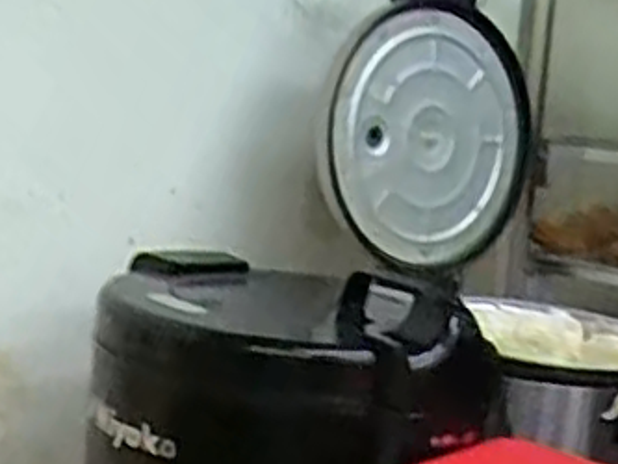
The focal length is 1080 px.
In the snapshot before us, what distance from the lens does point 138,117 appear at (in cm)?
143.6

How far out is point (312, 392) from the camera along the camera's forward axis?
0.93m

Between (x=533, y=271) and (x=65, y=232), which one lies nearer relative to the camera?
(x=65, y=232)

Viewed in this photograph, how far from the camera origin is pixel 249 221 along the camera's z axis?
61.45 inches

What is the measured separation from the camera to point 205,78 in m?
1.45

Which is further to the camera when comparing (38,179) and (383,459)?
(38,179)

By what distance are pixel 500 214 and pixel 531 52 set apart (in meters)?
0.44

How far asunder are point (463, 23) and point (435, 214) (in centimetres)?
30.2

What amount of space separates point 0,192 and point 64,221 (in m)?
0.09

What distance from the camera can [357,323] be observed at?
102.5 cm

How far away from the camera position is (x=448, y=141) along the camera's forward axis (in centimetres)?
158.8

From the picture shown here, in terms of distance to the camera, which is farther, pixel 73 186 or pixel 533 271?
pixel 533 271

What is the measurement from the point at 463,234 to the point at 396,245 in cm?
11.9

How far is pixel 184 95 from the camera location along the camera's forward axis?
1448mm

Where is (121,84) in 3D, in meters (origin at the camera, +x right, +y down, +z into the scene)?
(-0.239, -0.188, 1.413)

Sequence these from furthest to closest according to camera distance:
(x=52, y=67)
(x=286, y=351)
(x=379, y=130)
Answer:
1. (x=379, y=130)
2. (x=52, y=67)
3. (x=286, y=351)

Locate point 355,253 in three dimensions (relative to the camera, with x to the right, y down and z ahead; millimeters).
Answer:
(66, 30, 1531)

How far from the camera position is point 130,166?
1.46 meters

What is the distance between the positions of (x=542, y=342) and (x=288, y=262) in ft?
1.26

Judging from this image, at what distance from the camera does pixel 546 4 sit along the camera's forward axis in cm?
196.7

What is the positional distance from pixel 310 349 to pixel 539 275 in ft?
2.60

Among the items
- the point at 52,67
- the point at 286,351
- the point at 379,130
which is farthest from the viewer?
the point at 379,130

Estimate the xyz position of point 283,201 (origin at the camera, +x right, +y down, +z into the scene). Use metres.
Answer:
(-0.037, -0.043, 1.551)
